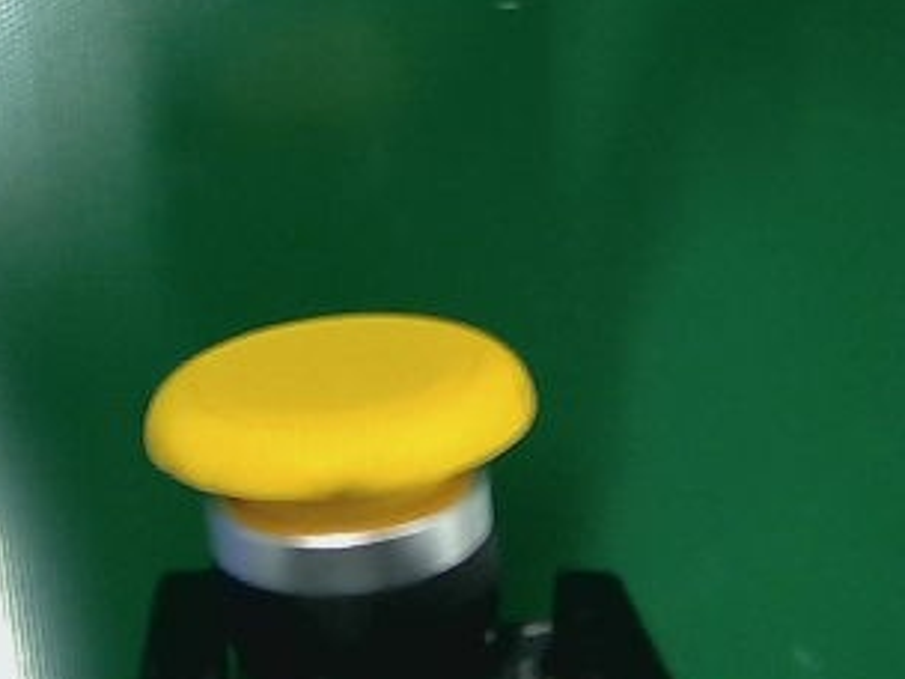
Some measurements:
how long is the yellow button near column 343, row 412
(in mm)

43

